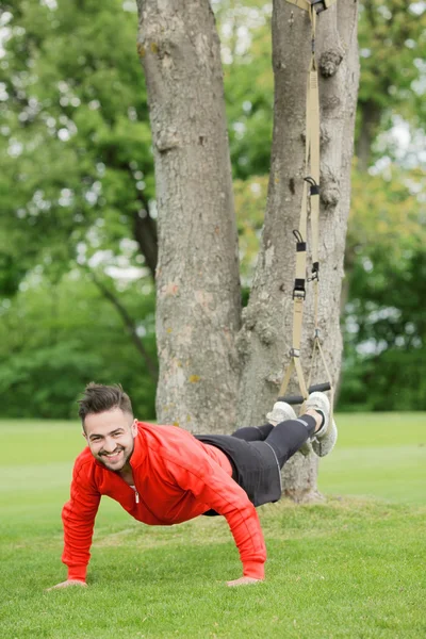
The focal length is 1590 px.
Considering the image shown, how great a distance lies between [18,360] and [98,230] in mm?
15725

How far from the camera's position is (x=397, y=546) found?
985 centimetres

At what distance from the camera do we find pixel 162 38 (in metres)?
12.2

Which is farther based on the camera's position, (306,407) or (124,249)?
(124,249)

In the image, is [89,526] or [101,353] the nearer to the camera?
[89,526]

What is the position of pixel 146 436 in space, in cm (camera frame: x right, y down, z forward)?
(-34, 60, 816)

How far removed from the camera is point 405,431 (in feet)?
111

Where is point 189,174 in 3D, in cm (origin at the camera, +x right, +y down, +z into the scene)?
(-19, -113, 1231)

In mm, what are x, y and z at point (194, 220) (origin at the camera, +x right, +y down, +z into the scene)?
(-144, -762, 12297)

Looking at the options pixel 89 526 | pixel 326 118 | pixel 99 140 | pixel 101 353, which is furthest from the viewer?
pixel 101 353

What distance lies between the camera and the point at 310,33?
457 inches

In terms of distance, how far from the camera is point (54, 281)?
49.6m

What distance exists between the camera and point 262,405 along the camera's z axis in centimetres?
1188

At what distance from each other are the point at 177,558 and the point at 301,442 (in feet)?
4.48

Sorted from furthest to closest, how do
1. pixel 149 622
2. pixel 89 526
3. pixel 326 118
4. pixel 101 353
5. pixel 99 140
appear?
pixel 101 353, pixel 99 140, pixel 326 118, pixel 89 526, pixel 149 622

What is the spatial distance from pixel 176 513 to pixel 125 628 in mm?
1671

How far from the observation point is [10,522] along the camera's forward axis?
15276mm

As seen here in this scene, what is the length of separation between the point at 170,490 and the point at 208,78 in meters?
5.06

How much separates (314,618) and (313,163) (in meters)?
4.37

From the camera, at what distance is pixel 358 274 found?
66.1m

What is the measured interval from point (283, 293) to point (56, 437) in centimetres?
2501

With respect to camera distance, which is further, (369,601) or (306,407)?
(306,407)

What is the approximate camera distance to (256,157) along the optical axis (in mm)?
54820
